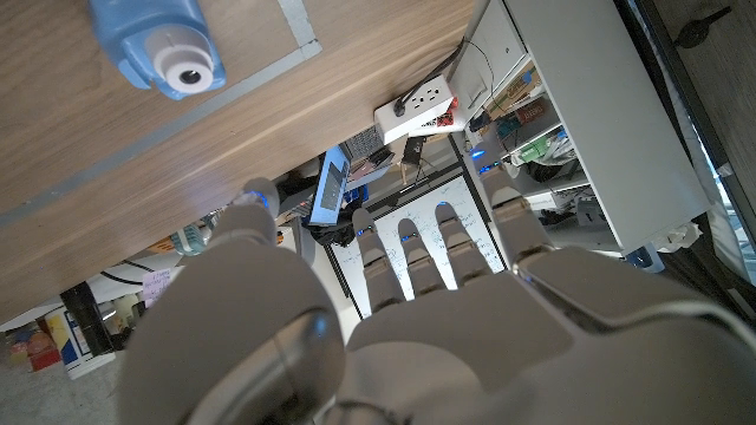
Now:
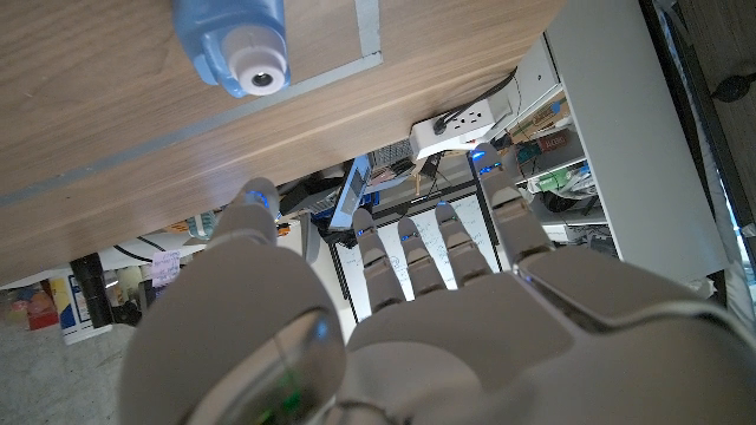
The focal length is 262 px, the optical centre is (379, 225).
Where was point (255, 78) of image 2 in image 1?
[183, 76]
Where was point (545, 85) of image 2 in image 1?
[513, 57]
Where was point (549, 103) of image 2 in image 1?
[521, 74]
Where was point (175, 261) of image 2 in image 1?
[166, 280]
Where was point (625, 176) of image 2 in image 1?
[601, 135]
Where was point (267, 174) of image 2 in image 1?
[241, 178]
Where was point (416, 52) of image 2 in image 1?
[353, 36]
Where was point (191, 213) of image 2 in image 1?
[173, 228]
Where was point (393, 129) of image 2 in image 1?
[356, 117]
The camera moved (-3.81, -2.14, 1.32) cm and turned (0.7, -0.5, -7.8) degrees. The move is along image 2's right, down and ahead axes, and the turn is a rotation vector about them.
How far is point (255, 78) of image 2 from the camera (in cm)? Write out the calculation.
Same point in image 1: (183, 76)
Lens distortion: small, but non-square pixels can throw off triangulation
Depth by eye ≈ 16.6 cm
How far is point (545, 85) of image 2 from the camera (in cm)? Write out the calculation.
Same point in image 1: (513, 57)
Lens distortion: small, but non-square pixels can throw off triangulation
Depth by eye ≈ 126.4 cm
